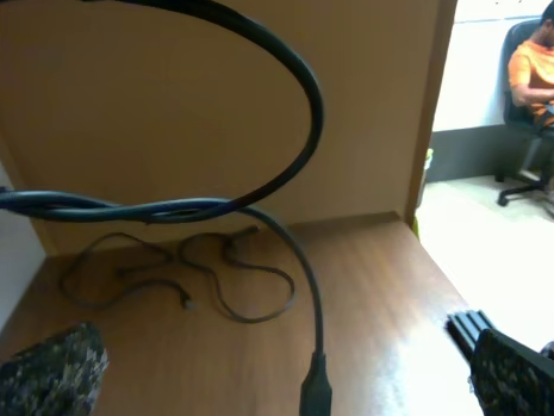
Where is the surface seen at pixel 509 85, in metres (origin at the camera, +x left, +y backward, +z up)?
(-1.468, -2.361, 0.775)

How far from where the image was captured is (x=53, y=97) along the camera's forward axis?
703mm

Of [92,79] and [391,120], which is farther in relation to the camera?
[391,120]

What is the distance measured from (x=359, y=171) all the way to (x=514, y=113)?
2.155 m

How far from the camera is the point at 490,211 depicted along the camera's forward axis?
8.377 feet

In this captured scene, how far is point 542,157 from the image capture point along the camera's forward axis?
2.774 m

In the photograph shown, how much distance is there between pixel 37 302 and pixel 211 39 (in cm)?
57.7

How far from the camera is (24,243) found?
780mm

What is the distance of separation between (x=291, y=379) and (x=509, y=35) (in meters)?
2.708

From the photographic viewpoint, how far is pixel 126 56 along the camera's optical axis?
0.678m

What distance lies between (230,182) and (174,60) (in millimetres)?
264

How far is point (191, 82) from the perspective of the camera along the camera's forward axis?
0.714m

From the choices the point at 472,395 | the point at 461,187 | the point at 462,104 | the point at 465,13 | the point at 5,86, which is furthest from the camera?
the point at 461,187

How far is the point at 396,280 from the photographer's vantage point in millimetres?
721

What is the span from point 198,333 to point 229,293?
99 mm

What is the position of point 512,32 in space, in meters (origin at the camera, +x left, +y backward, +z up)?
(-1.496, -2.365, 1.111)

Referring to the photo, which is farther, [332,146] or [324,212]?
[324,212]

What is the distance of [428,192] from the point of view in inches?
111.56

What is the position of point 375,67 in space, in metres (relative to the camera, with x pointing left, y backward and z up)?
(-0.191, -0.736, 0.271)

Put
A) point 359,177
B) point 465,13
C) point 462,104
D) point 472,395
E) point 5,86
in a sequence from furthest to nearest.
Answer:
point 462,104 → point 465,13 → point 359,177 → point 5,86 → point 472,395

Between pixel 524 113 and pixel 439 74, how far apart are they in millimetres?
2083

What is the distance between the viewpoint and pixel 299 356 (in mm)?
588

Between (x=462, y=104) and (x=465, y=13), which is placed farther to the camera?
(x=462, y=104)
